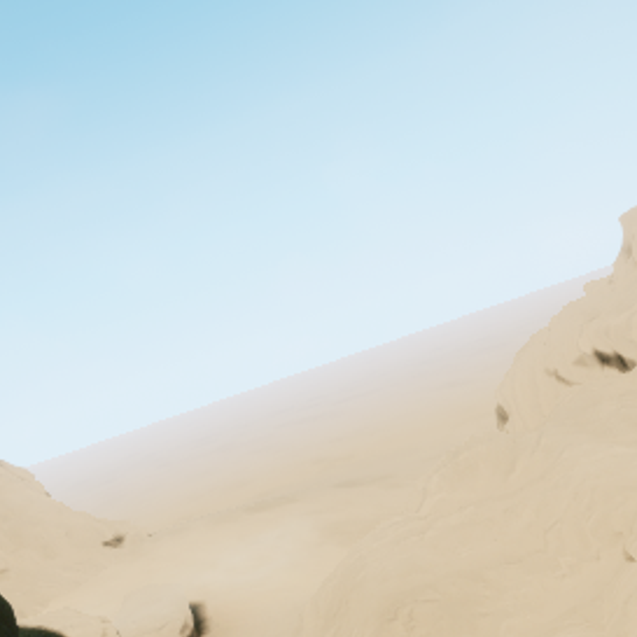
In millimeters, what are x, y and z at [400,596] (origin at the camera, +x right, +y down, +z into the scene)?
(4501, 17436, 48137)

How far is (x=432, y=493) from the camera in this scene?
55308 mm

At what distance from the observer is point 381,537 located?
178 ft

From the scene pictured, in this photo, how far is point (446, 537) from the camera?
5203 centimetres

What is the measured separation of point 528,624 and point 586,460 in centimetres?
1147

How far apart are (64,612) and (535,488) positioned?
34700 mm

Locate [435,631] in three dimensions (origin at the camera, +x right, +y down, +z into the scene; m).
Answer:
(6.38, 18.87, 46.69)

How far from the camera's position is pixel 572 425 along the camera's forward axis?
60.1 meters

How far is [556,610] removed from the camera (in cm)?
4744

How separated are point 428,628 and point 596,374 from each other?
3013 centimetres

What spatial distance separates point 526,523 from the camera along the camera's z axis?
5109 cm

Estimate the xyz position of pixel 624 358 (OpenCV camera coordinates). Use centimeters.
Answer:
(2306, 342, 6616)

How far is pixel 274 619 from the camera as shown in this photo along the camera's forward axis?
68.6 meters

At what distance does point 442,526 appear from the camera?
52.8 meters

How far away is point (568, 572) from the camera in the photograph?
48.8 m
